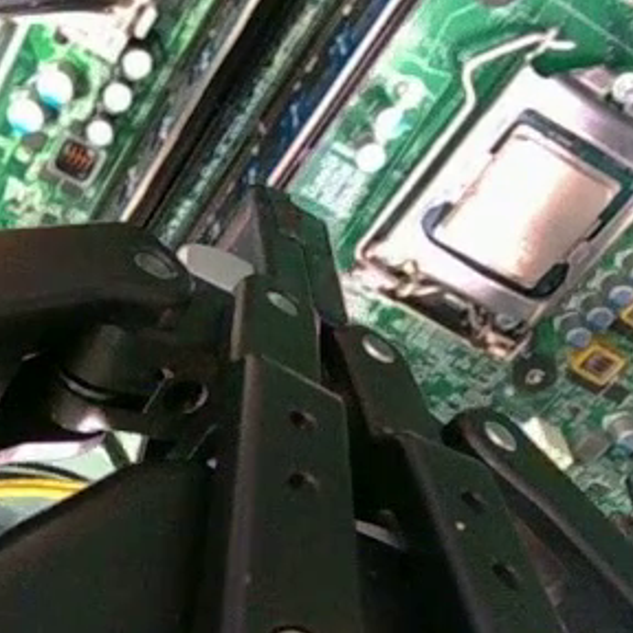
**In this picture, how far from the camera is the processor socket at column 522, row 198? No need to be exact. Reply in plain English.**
The camera's distance to the processor socket at column 522, row 198 comes out to 200 millimeters.

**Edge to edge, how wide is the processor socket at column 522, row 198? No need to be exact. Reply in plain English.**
The processor socket at column 522, row 198 is approximately 65 millimeters in width.

